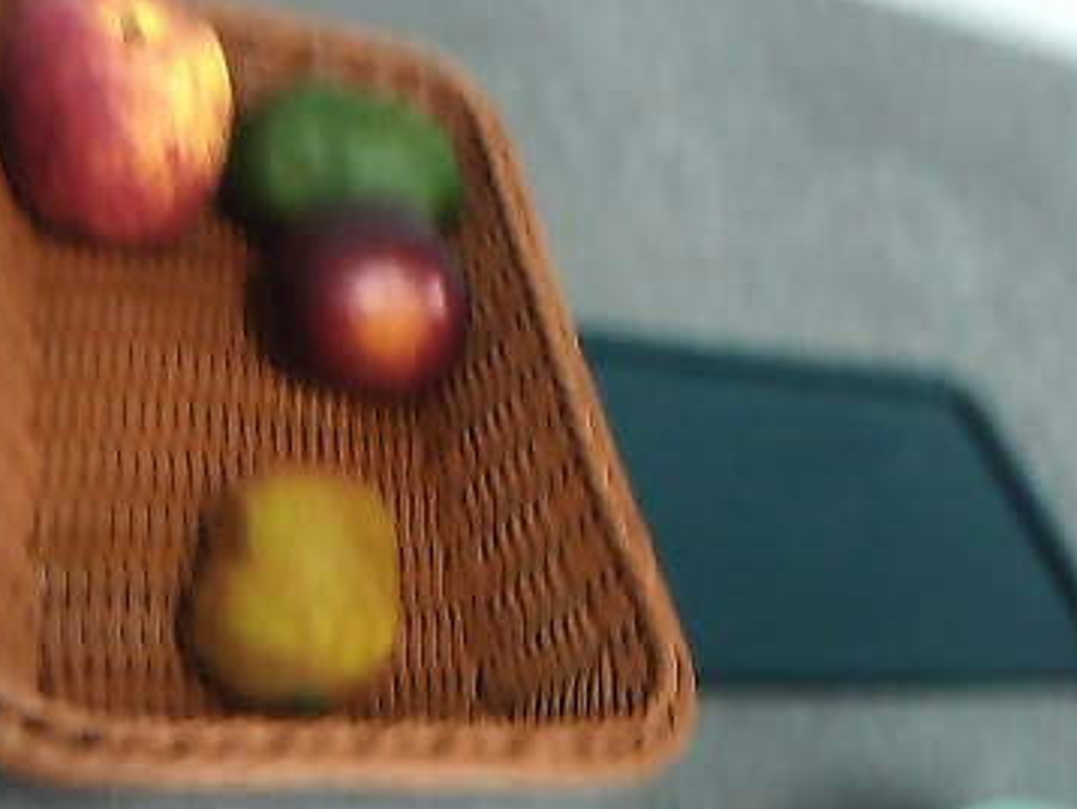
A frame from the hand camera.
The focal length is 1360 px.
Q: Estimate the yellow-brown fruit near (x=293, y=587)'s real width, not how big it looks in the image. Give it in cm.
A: About 5.3cm
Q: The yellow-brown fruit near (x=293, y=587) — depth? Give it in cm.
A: About 33.8cm
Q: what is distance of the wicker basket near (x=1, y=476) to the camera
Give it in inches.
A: About 13.8in
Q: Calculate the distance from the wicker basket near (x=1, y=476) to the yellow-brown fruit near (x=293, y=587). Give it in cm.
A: About 8.2cm
